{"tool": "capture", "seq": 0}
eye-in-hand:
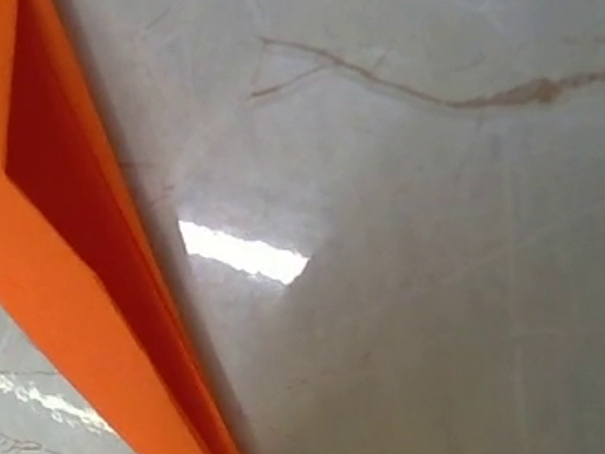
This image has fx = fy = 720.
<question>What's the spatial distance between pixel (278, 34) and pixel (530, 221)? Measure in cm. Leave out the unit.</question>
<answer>2.8</answer>
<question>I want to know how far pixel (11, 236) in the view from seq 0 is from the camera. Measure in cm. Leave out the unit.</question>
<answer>8.3</answer>
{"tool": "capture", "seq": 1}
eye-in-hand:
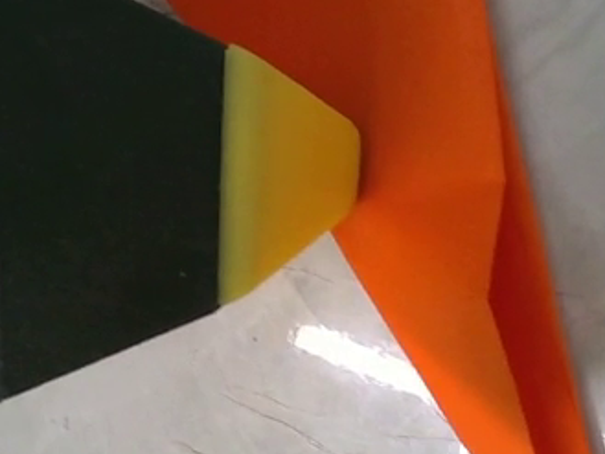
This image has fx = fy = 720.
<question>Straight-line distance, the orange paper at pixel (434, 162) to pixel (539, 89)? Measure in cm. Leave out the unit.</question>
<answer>1.9</answer>
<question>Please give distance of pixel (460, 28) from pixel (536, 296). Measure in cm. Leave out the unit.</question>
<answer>4.3</answer>
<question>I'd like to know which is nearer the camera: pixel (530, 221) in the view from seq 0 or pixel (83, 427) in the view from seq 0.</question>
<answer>pixel (530, 221) in the view from seq 0</answer>
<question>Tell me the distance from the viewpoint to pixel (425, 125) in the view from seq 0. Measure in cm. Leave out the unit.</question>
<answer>6.5</answer>
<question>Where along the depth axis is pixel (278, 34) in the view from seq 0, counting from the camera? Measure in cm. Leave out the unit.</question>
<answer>6.6</answer>
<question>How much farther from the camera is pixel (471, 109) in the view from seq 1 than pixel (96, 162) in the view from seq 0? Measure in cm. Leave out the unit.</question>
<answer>4.1</answer>
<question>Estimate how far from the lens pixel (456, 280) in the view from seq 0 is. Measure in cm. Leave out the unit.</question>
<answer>6.9</answer>
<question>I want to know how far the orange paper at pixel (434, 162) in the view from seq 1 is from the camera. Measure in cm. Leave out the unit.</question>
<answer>12.1</answer>
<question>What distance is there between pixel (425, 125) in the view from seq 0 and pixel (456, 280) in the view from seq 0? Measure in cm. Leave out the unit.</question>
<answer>1.5</answer>
